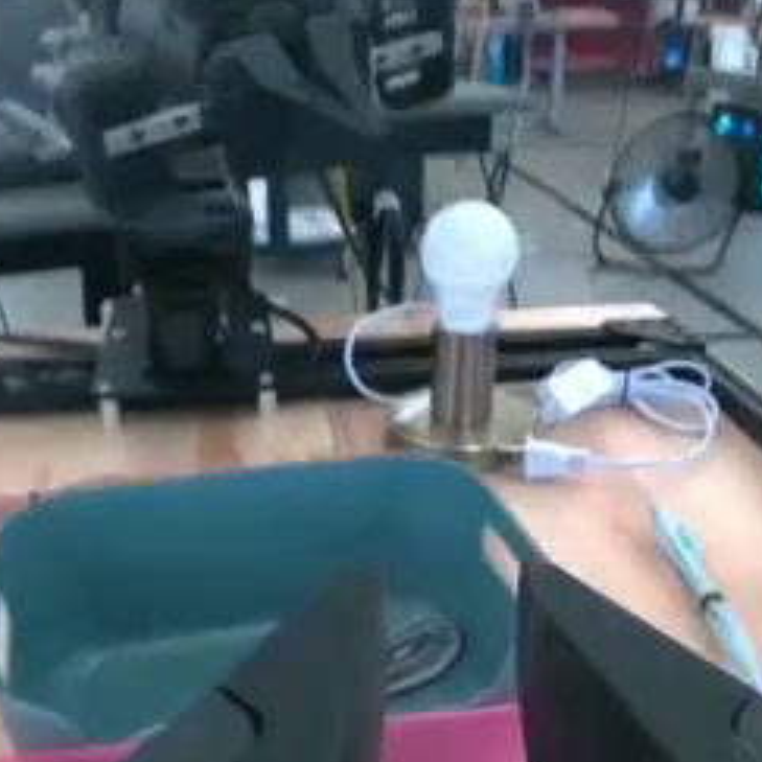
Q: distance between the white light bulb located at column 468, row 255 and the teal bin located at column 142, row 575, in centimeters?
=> They're about 26.2 cm apart.
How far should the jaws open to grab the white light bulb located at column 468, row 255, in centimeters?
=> 5.2 cm, roughly.
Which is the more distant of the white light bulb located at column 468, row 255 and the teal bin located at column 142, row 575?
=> That would be the white light bulb.
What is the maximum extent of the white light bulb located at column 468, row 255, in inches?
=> It comes to about 3.0 in.
